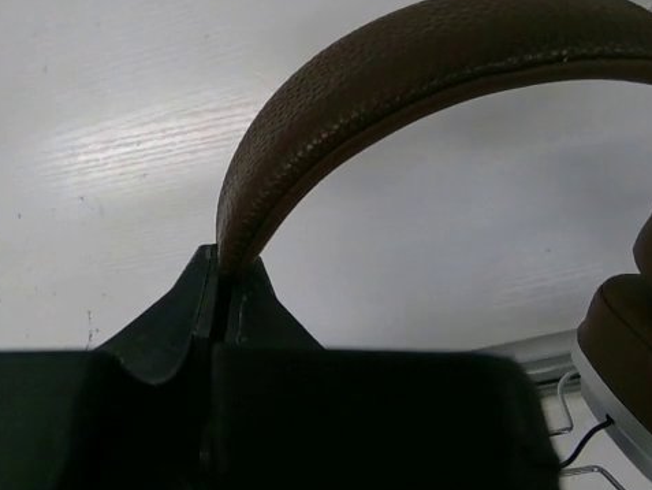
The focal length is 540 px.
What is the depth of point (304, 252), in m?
0.39
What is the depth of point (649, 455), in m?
0.16
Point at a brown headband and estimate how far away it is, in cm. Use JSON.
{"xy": [449, 49], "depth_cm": 9.4}
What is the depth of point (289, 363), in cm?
3.4
